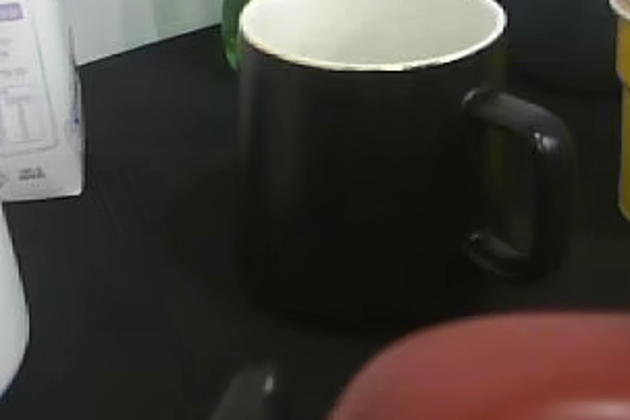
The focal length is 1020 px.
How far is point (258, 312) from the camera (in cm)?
31.1
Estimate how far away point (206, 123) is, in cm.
43.0
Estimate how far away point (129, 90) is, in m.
0.463
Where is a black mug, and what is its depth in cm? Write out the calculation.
Position in the image: (375, 109)
Opposite edges: (243, 149), (571, 145)
Size in pixels = √((571 − 243)² + (149 − 145)²) = 328 px
Physical size ≈ 9.6 cm
Depth = focal length × physical size ÷ size in pixels = 1020 × 9.6 ÷ 328 = 29.9 cm
